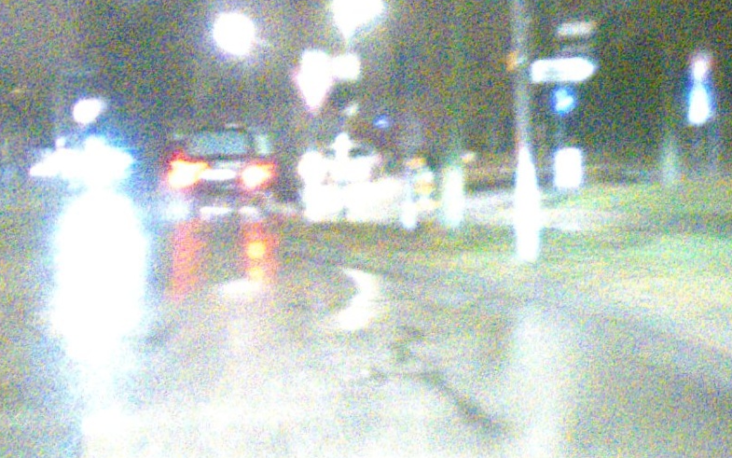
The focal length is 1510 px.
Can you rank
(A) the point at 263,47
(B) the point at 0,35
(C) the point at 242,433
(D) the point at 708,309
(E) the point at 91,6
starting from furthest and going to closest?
(E) the point at 91,6 > (B) the point at 0,35 > (A) the point at 263,47 > (D) the point at 708,309 > (C) the point at 242,433

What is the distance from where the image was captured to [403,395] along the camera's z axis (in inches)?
362

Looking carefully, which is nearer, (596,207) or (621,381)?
(621,381)

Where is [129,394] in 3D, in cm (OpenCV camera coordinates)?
(-143, 95, 959)

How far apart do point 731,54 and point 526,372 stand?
3714 cm

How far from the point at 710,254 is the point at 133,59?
40.1 m

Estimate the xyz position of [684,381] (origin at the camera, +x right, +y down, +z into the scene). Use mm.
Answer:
(2006, 928, 9430)

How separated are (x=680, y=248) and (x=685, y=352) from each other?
8441mm

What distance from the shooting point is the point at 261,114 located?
1093 inches

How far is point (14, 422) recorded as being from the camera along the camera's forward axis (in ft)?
29.0

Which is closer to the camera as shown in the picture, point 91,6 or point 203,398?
point 203,398

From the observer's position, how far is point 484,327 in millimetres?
12435

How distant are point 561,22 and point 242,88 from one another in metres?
11.0

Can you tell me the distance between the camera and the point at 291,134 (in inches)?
1094

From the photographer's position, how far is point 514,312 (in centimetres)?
1390

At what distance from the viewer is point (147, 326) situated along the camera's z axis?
44.9 ft

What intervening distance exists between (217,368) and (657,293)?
4524mm

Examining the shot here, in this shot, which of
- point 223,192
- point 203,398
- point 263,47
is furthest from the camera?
point 223,192

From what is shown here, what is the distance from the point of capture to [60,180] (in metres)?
82.2

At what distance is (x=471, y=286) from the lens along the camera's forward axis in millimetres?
16278

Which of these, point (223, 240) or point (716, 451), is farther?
point (223, 240)

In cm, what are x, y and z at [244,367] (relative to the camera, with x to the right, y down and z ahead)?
(-83, 91, 1080)

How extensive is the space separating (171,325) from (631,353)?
4.64 metres
